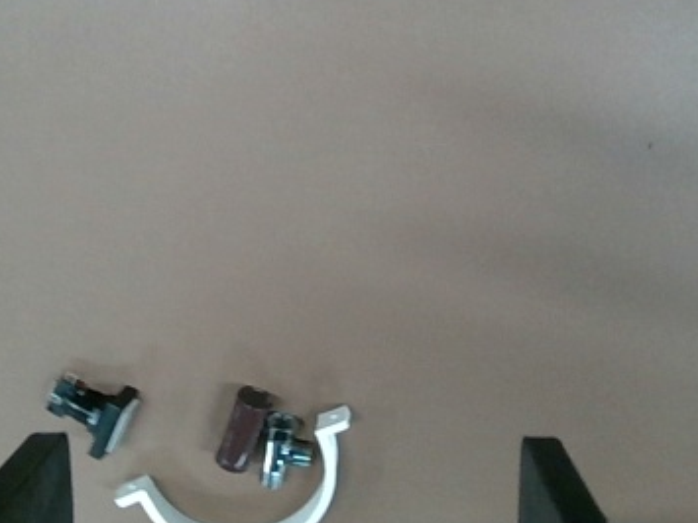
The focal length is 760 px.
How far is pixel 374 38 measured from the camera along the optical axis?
1.724 ft

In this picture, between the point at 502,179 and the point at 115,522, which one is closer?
the point at 502,179

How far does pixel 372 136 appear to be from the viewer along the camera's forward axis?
549 mm

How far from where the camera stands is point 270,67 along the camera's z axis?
53.2cm

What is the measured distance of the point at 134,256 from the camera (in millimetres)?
578

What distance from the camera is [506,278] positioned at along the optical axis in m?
0.586

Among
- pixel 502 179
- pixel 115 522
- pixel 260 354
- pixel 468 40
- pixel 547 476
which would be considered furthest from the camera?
pixel 115 522

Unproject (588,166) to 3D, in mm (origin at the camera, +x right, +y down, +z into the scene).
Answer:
(176, -71, 557)

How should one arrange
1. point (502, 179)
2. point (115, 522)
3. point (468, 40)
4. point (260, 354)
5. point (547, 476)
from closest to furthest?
point (547, 476)
point (468, 40)
point (502, 179)
point (260, 354)
point (115, 522)

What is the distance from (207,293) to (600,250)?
0.987 feet

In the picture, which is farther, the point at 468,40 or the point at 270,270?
the point at 270,270

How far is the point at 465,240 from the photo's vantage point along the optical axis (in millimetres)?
576

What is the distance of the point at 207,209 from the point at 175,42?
12.4 centimetres

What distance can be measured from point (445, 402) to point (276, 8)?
33.0 centimetres

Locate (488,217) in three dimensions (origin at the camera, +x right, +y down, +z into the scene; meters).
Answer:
(0.104, -0.034, 0.570)

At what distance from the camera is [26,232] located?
1.875 feet

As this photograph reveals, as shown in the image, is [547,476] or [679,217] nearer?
[547,476]

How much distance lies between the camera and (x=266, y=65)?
0.531 metres

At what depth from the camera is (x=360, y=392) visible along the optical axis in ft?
2.020

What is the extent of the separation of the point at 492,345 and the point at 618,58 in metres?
0.235

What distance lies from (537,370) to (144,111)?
36.1 centimetres

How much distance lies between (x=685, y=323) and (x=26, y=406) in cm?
52.4

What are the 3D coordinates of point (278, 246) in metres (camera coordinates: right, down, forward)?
(-0.053, -0.012, 0.576)
